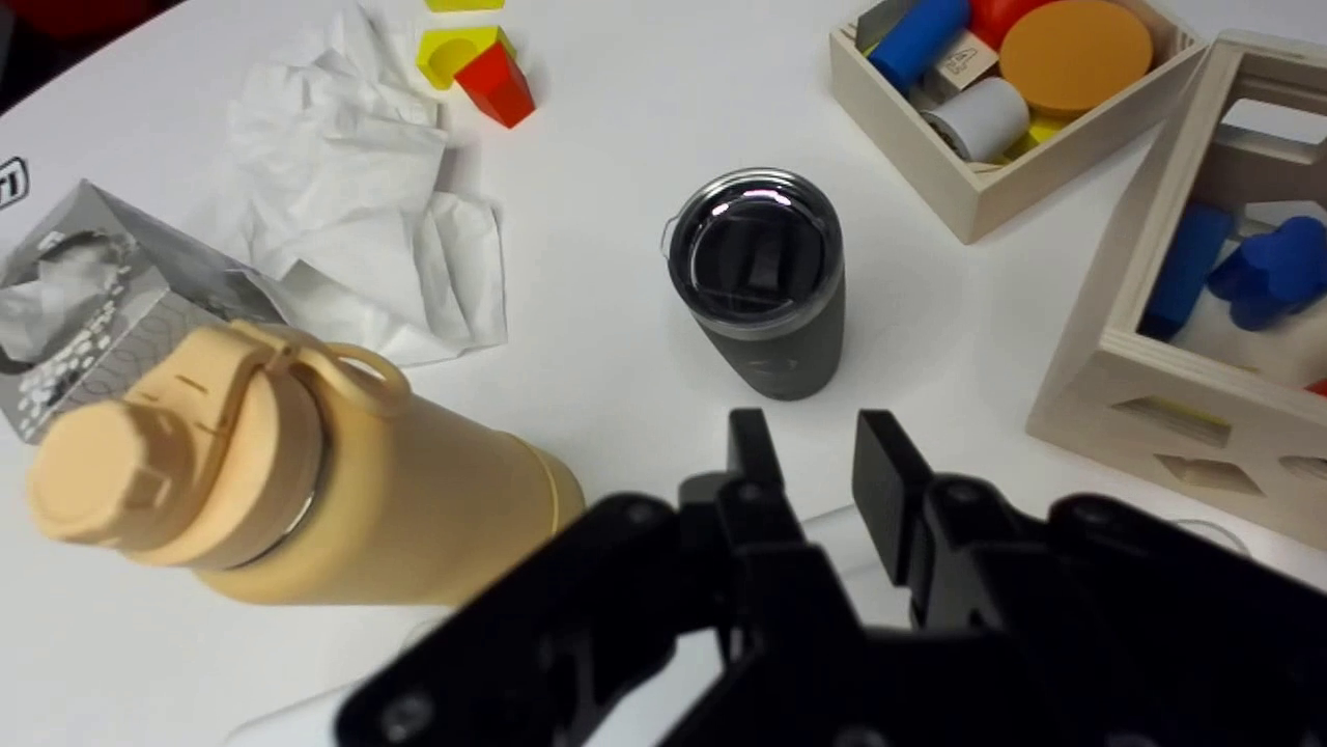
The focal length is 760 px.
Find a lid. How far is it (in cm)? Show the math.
Position in the image: (758, 245)
Edges: (668, 255), (840, 242)
Apparent span = √((840 − 668)² + (255 − 242)²) = 172 px
True span ≈ 7.0 cm
Depth = focal length × true span ÷ apparent span = 760 × 7.0 ÷ 172 = 30.9 cm
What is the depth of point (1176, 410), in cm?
30.2
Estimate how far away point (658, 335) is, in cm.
46.1
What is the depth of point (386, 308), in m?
0.463
